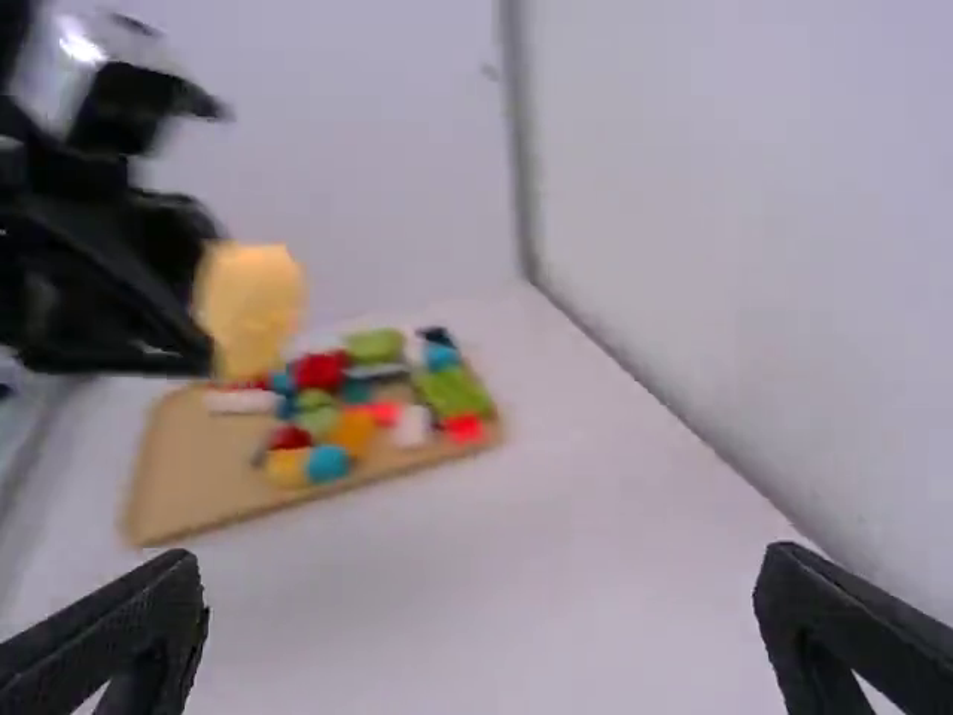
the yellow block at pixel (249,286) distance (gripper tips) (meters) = 0.158
